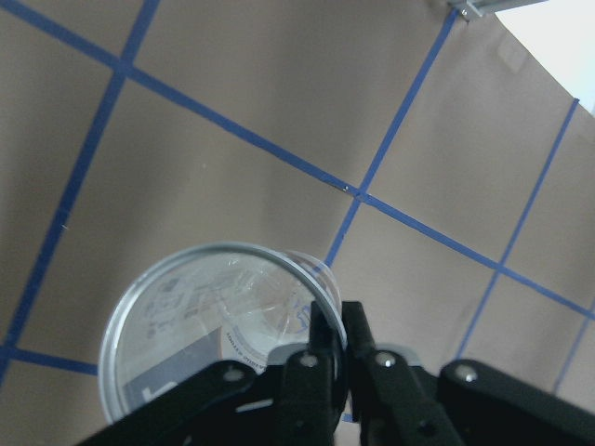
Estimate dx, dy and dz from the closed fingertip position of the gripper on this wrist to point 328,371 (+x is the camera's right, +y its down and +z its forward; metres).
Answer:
(-0.006, -0.001, -0.051)

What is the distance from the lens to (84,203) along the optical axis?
1.106ft

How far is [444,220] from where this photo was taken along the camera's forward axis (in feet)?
1.64

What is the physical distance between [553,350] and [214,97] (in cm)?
61.9

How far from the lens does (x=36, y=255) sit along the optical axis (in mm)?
332

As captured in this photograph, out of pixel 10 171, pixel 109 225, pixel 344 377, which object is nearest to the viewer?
pixel 344 377

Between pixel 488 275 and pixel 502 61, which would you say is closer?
pixel 502 61

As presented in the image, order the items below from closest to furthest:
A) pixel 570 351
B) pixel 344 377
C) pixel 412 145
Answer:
1. pixel 344 377
2. pixel 412 145
3. pixel 570 351

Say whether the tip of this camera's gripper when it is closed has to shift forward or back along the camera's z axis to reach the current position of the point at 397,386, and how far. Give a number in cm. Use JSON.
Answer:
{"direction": "back", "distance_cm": 5.8}

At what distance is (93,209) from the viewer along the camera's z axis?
341mm

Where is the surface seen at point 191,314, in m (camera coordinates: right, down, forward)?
(-0.060, 0.049, 0.227)

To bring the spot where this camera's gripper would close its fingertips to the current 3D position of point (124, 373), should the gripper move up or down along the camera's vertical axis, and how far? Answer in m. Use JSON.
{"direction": "down", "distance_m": 0.027}

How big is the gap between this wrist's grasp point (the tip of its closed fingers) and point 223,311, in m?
0.11

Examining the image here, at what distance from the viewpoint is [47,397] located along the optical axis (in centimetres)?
36.2

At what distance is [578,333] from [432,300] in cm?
32.3

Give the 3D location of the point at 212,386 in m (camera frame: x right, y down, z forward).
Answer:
(-0.022, 0.039, 0.103)

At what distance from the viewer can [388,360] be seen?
4.52 inches

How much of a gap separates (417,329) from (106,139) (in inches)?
15.61

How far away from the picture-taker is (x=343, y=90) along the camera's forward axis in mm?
406

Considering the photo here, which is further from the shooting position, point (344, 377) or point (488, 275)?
point (488, 275)

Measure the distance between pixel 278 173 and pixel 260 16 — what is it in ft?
0.43

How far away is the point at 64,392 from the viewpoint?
1.204ft

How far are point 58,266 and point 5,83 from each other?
13.8 centimetres

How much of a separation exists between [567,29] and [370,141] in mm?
292

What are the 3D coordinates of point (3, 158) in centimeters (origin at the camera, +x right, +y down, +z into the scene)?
(-21.5, -4.5, 30.8)

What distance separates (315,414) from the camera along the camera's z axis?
3.43 inches
